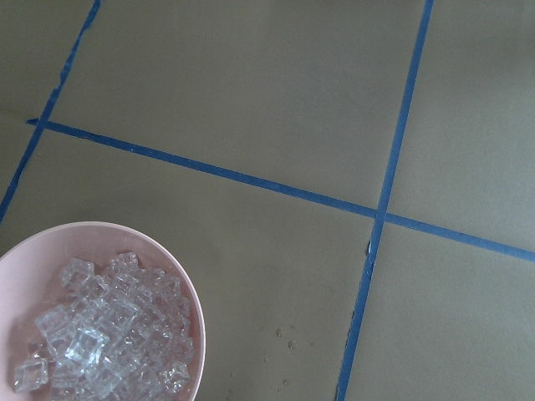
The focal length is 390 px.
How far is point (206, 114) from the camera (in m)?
0.45
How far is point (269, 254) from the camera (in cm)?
41.5
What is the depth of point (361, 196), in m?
0.43
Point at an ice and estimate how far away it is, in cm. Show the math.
Position in the image: (32, 373)
Endpoints: (15, 376), (47, 374)
Size in the image = √((47 − 15)² + (376 − 374)²) = 32 px
Actual size ≈ 2.9 cm
Depth = focal length × actual size ÷ size in the image = 390 × 2.9 ÷ 32 = 35.3 cm
